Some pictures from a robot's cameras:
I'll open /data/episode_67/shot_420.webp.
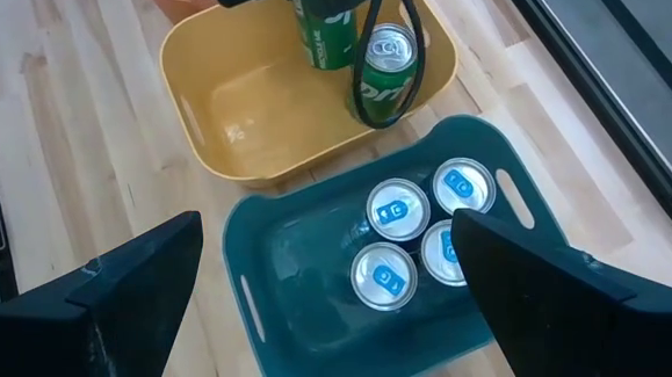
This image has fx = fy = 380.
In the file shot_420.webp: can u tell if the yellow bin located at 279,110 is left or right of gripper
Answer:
Left
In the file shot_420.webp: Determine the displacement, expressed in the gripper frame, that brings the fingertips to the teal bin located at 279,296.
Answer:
0.034m left, 0.226m down and 0.243m forward
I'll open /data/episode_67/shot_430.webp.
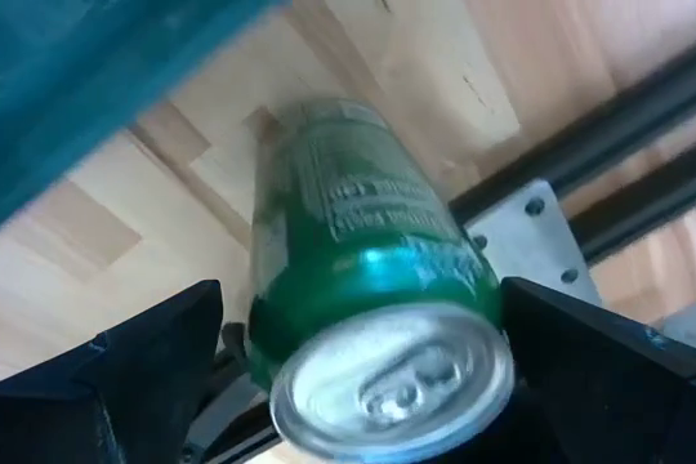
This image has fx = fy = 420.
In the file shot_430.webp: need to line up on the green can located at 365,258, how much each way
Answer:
0.003m left and 0.020m up
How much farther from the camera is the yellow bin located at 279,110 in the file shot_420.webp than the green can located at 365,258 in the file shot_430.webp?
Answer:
0.393m
